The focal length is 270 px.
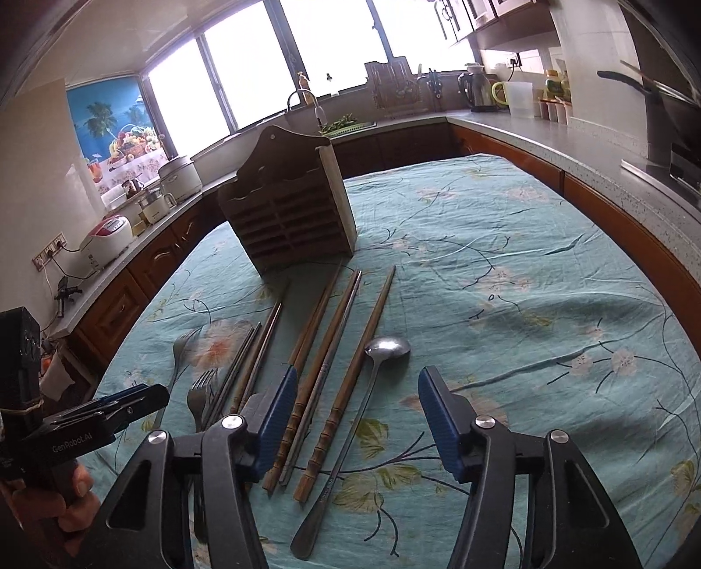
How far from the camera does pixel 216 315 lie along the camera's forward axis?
1.001ft

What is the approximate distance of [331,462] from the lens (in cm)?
14.3

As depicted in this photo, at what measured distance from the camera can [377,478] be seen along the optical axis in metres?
0.13

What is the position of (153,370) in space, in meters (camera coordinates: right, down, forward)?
(-0.253, 0.089, 0.260)

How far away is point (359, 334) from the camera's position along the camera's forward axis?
0.717 ft

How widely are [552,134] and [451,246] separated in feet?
1.75

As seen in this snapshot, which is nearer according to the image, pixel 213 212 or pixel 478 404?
pixel 478 404

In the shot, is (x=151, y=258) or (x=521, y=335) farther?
(x=151, y=258)

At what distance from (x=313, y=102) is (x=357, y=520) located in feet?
6.06

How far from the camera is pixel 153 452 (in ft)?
0.17

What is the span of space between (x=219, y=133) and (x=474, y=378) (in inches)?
87.06

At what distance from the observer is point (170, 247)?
3.426 ft

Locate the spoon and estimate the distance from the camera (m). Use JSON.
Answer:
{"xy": [373, 372], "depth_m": 0.181}

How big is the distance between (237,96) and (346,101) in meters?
0.81

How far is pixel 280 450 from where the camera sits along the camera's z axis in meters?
0.15

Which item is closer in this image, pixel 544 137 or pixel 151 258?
pixel 544 137

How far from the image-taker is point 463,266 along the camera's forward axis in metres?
0.24

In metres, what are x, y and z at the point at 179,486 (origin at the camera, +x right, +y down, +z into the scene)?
(-0.053, 0.057, 0.054)
